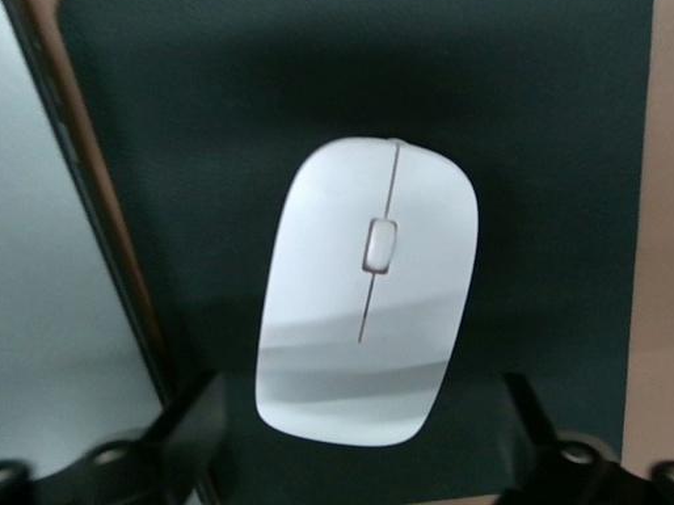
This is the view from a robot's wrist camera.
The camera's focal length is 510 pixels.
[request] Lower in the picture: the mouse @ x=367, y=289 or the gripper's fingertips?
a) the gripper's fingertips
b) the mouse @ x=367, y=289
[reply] a) the gripper's fingertips
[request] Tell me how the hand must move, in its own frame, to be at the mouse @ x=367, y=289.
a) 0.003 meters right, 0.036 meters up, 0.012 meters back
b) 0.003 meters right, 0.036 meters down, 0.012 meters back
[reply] a) 0.003 meters right, 0.036 meters up, 0.012 meters back
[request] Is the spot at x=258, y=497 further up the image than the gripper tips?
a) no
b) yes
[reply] a) no
